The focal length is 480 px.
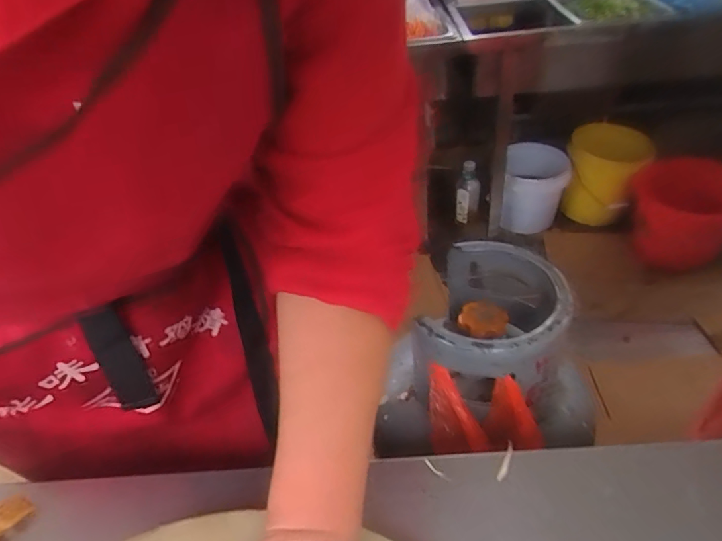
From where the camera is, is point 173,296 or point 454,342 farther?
point 454,342

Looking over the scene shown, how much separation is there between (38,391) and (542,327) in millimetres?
449

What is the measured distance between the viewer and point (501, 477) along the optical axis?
0.39m

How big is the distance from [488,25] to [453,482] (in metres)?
1.62

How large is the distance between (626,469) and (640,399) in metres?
1.07

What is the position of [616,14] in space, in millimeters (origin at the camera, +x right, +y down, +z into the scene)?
(752, -754, 1416)

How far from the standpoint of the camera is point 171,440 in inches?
23.20

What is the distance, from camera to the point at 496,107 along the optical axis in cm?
145.5

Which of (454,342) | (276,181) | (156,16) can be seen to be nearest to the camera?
(156,16)

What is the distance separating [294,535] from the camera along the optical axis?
290mm

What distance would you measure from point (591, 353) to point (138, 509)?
1313mm

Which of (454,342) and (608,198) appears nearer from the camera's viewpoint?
(454,342)

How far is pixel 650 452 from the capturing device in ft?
1.30

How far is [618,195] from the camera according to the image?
5.220 feet

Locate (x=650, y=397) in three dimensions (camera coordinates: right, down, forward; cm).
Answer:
(76.8, 33.8, 127.5)

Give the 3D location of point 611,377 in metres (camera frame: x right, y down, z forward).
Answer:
(0.708, 0.305, 1.361)

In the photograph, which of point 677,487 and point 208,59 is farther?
point 677,487

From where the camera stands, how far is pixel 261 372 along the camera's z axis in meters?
0.46

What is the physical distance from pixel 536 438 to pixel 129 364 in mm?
430

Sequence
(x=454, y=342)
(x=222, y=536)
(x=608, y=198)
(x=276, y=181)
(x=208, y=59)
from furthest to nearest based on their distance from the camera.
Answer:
1. (x=608, y=198)
2. (x=454, y=342)
3. (x=222, y=536)
4. (x=276, y=181)
5. (x=208, y=59)

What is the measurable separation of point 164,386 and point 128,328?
0.281 ft

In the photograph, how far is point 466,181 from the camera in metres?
1.71

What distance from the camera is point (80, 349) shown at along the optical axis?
14.56 inches
